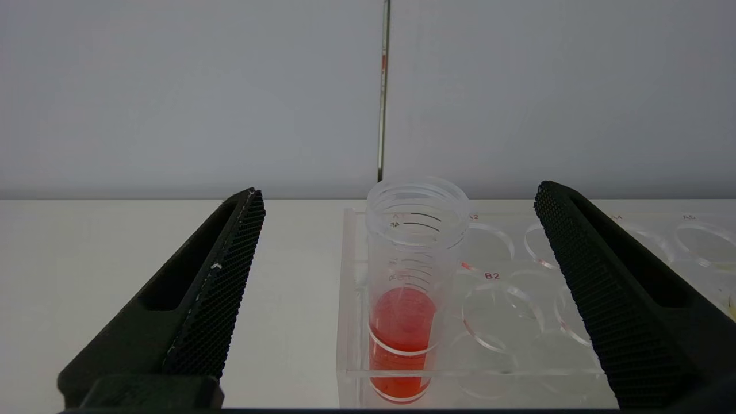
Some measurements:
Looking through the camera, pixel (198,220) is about 11.0 inches away.
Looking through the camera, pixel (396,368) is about 5.4 inches away.
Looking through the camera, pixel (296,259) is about 9.9 inches away.
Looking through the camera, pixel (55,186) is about 11.6 inches away.
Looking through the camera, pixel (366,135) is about 10.9 inches away.
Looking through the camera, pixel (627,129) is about 11.1 inches away.
